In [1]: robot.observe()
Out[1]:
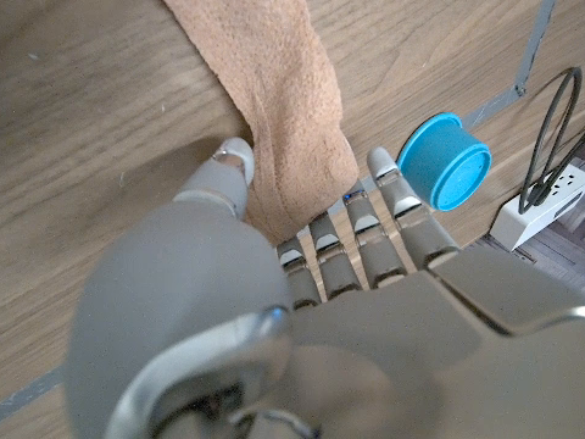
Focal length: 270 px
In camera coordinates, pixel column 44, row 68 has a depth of 0.115 m.
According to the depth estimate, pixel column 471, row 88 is 0.223 m from the camera.
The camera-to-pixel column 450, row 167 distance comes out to 0.205 m.
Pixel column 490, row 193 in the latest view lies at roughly 0.367 m from the camera.
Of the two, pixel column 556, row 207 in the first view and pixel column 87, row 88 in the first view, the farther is pixel column 556, row 207 in the first view.
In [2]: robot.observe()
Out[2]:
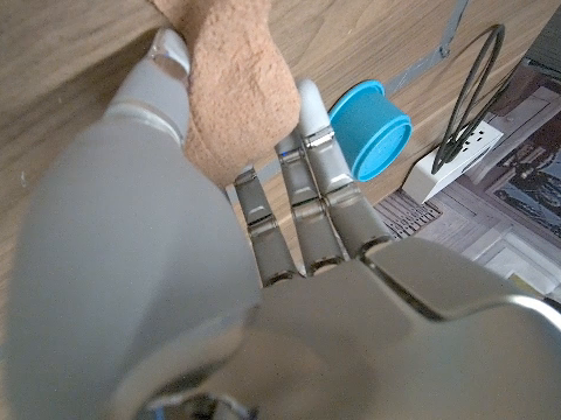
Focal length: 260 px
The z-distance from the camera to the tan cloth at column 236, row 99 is 0.104 m.
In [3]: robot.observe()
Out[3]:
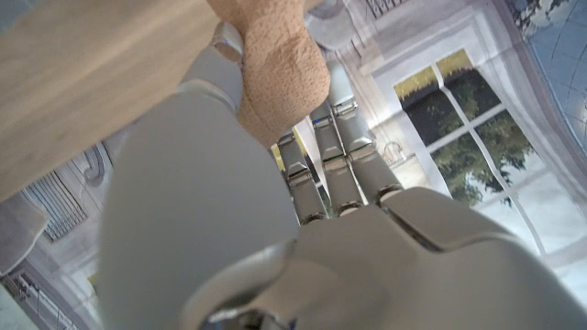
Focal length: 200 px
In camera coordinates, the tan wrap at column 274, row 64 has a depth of 0.102 m.
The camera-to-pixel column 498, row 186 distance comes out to 0.358 m.
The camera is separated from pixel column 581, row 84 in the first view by 0.294 m.
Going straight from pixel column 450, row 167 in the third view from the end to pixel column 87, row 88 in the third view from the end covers 0.227 m.
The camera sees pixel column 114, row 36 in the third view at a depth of 0.248 m.
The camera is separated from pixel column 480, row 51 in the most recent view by 0.386 m.
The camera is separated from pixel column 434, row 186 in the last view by 0.366 m.
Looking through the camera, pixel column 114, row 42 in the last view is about 0.256 m away.
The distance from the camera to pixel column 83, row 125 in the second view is 0.112 m.
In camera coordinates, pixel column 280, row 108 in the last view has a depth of 0.113 m.
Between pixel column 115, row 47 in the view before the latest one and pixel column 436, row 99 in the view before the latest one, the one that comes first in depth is pixel column 115, row 47 in the view before the latest one.
